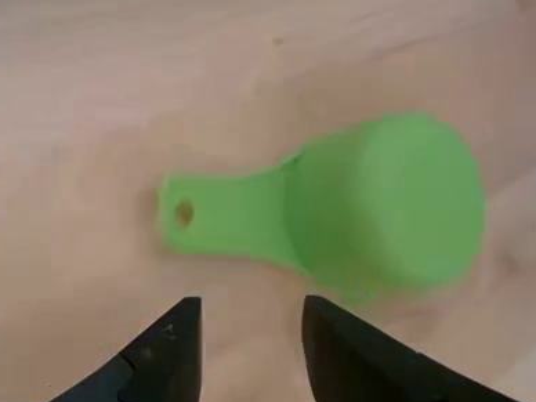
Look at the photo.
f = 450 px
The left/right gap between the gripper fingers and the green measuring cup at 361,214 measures 4.7 centimetres to the right.
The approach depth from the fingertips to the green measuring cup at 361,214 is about 6.5 centimetres.
